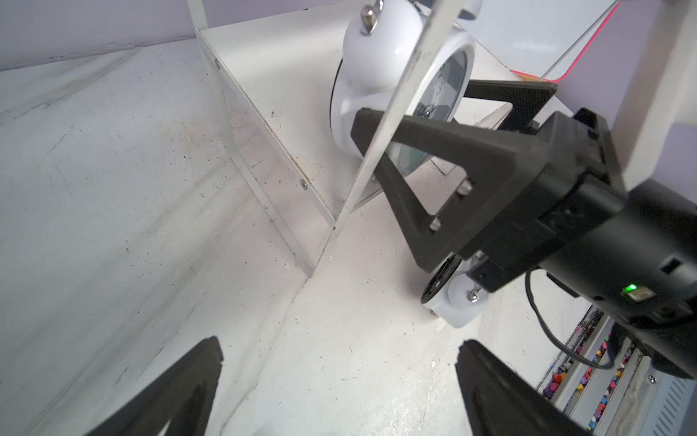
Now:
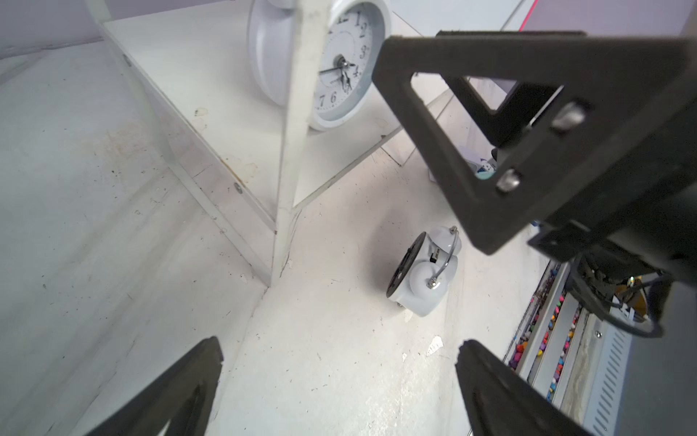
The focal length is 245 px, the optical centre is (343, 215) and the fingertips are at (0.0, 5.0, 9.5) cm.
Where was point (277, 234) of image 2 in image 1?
[334, 230]
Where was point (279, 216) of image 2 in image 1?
[342, 213]
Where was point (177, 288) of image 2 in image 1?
[231, 267]
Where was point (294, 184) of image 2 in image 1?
[364, 188]
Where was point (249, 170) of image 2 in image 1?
[315, 169]
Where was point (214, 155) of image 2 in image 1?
[285, 153]
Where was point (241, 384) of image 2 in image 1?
[279, 362]
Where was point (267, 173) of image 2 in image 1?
[330, 173]
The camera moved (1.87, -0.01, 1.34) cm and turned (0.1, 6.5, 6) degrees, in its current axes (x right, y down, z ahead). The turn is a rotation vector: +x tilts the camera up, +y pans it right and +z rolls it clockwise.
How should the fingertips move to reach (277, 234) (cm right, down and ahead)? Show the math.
Same point in image 1: (334, 230)
Lens distortion: small
With the camera's turn undone = (334, 230) rotated by (-0.1, -6.5, -6) degrees = (308, 233)
Disparity in x = 308 - 277 = 31 px
Pixels from centre = 308 - 343 = -35 px
Depth = (focal length * move right - pixels from centre * move ahead) / disparity = (245 * 1.87 - (-35) * 1.34) / 31 = (458.15 - (-46.9)) / 31 = 505.05 / 31 = 16.3 cm
Right of the camera = (x - centre x) * depth / focal length = (277 - 343) * 16.3 / 245 = -4.4 cm
Down from the camera = (y - centre y) * depth / focal length = (234 - 215) * 16.3 / 245 = 1.3 cm
Offset = (right, down, depth) - fingertips = (-4.4, 1.3, 16.3) - (0.0, 5.0, 9.5) = (-4.4, -3.7, 6.8) cm
Would closing now pinch that exact spot? no
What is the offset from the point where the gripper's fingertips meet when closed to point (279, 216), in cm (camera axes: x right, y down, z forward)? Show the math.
Same point in image 1: (342, 213)
Lens distortion: small
With the camera's turn undone = (342, 213) rotated by (-0.1, -6.5, -6) degrees = (314, 215)
Disparity in x = 314 - 279 = 35 px
Pixels from centre = 314 - 343 = -29 px
Depth = (focal length * move right - pixels from centre * move ahead) / disparity = (245 * 1.87 - (-29) * 1.34) / 35 = (458.15 - (-38.86)) / 35 = 497.01 / 35 = 14.2 cm
Right of the camera = (x - centre x) * depth / focal length = (279 - 343) * 14.2 / 245 = -3.7 cm
Down from the camera = (y - centre y) * depth / focal length = (216 - 215) * 14.2 / 245 = 0.1 cm
Offset = (right, down, depth) - fingertips = (-3.7, 0.1, 14.2) - (0.0, 5.0, 9.5) = (-3.7, -4.9, 4.7) cm
Would closing now pinch that exact spot? no
